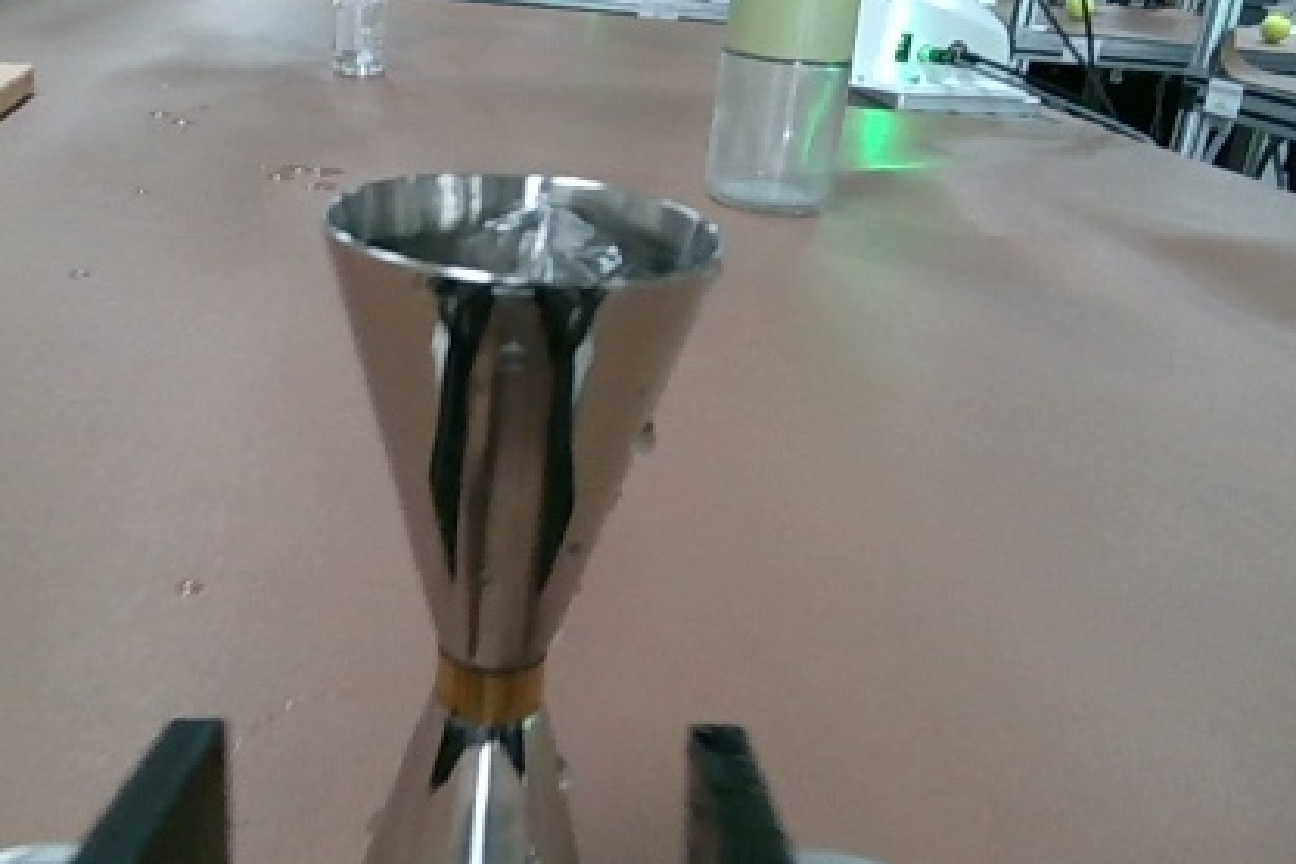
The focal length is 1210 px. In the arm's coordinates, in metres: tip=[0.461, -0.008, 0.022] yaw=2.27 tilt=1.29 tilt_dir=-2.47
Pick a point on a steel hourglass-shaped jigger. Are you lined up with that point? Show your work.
Steel hourglass-shaped jigger: at (520, 492)
Spot straight below the gripper: (457, 775)
Offset right in the image ≈ 0.005 m
Offset up in the image ≈ -0.017 m (measured parallel to the ground, though from here the point appears above the landing spot)
Image right, in the arm's axes = (cos(yaw), sin(yaw)) = (cos(2.27), sin(2.27)) = (-0.644, 0.765)
Image up, in the arm's axes = (-sin(yaw), cos(yaw)) = (-0.765, -0.644)
Move = offset right × image right + offset up × image up = 0.005 × (-0.644, 0.765) + (-0.017) × (-0.765, -0.644) = (0.010, 0.015) m
New position = tip + move = (0.461, -0.008) + (0.010, 0.015) = (0.471, 0.007) m
Distance to move = √(0.010² + 0.015²) = 0.018 m
Lined up (within 0.02 m)? 0.018 < 0.02, so yes
